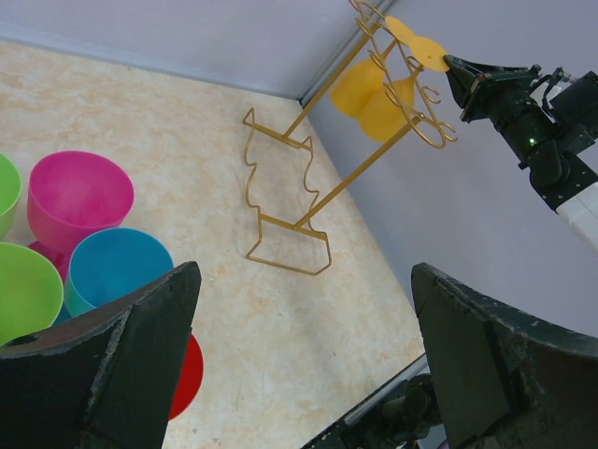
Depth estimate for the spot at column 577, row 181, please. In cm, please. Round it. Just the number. 42
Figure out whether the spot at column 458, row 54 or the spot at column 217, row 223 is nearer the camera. spot at column 217, row 223
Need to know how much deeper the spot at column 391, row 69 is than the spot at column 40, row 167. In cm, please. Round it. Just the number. 55
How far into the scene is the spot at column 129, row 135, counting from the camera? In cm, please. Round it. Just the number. 59
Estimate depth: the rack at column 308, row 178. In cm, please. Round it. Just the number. 84
